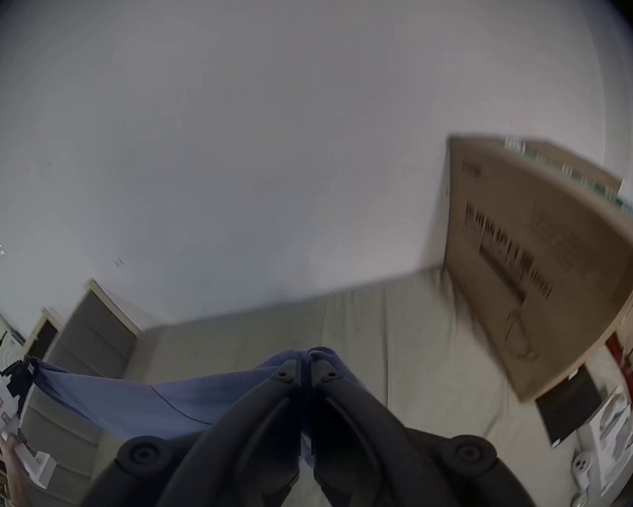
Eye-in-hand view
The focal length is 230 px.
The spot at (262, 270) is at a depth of 0.775 m.
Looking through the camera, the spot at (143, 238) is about 0.652 m away.
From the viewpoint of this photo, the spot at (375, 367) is 0.562 m away.
